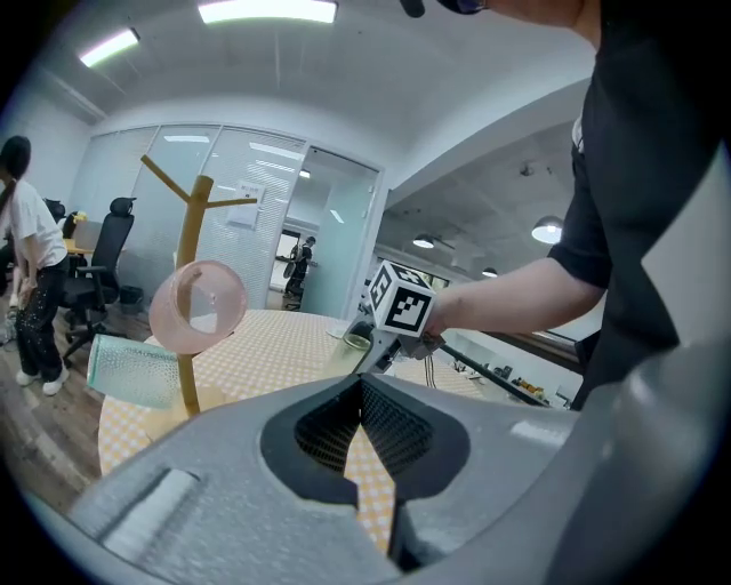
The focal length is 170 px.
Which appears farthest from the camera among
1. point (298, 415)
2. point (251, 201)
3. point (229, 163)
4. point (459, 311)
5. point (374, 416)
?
point (229, 163)

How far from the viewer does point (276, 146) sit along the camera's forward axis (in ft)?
4.991

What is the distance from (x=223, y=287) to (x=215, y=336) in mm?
35

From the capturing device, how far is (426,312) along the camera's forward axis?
0.217 metres

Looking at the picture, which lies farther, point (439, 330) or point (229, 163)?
point (229, 163)

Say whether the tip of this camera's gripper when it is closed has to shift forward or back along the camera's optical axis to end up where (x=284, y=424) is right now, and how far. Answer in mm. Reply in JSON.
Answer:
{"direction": "back", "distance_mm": 56}

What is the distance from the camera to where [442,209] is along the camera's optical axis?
11.506ft

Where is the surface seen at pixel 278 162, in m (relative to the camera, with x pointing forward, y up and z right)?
(1.570, 1.413, -0.913)

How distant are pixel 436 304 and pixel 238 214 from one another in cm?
209.8

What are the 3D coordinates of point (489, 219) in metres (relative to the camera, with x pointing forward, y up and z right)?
(3.090, 1.503, 2.808)

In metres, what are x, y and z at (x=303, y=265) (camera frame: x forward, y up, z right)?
(3.275, 0.459, -1.111)

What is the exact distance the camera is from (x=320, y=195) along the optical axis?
2562mm

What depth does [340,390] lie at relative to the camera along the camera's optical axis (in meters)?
0.087

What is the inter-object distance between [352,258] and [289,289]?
1.855 meters

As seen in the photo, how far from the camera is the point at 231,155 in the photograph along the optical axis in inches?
54.48

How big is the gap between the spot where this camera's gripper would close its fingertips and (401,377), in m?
0.452

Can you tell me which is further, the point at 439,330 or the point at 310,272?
the point at 310,272

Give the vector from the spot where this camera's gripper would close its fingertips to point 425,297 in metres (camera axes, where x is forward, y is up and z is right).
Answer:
(0.100, 0.043, 0.075)

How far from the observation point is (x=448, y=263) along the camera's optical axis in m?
5.159

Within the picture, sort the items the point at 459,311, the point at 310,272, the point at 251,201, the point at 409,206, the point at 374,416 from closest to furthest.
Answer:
the point at 374,416, the point at 251,201, the point at 459,311, the point at 310,272, the point at 409,206

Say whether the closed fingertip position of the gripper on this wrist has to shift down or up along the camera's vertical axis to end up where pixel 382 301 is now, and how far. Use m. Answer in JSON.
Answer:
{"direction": "up", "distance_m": 0.038}

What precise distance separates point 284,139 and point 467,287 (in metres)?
2.383

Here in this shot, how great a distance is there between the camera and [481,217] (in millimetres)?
3152

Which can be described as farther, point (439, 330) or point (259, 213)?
point (259, 213)

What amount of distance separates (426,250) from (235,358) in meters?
5.274

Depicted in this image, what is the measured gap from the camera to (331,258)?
91.72 inches

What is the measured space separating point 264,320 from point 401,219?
4.663 meters
